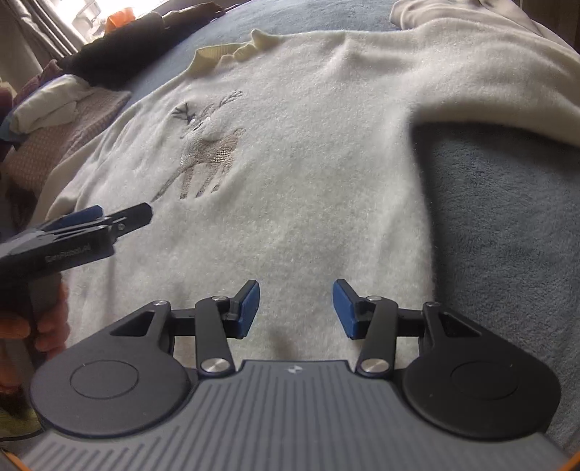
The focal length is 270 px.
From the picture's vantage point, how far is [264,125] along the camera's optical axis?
0.261 meters

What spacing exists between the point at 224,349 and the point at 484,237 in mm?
171

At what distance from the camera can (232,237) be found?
0.681ft

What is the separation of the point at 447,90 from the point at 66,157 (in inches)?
25.85

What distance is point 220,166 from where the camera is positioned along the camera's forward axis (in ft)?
0.831

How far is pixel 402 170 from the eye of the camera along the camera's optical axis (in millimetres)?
176

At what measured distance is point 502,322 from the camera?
0.396ft

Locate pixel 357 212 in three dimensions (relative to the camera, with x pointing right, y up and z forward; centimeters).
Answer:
(4.3, 0.6, 18.0)

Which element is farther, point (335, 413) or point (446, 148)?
point (446, 148)

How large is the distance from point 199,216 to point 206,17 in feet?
2.935

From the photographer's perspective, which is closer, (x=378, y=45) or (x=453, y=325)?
(x=453, y=325)

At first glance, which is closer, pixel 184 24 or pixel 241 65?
pixel 241 65

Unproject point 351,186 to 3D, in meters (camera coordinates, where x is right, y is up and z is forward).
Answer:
(0.041, 0.025, 0.192)

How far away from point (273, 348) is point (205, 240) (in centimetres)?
10.6

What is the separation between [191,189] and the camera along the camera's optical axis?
0.252 m

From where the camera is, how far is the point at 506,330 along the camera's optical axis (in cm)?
11.7

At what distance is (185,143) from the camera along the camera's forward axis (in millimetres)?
295

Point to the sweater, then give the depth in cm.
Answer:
[308, 180], 20.9 cm
